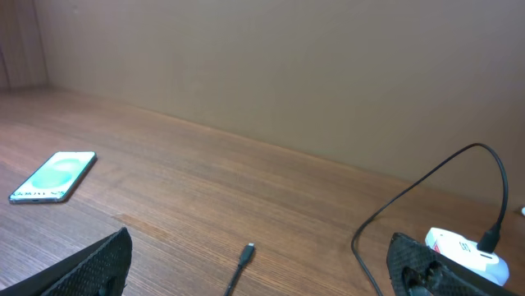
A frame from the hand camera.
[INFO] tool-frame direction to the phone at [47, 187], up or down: down
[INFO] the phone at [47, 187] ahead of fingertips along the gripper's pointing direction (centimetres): 26
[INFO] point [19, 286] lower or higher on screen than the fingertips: lower
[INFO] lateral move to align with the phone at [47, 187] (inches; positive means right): -12
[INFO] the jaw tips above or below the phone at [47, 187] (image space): below
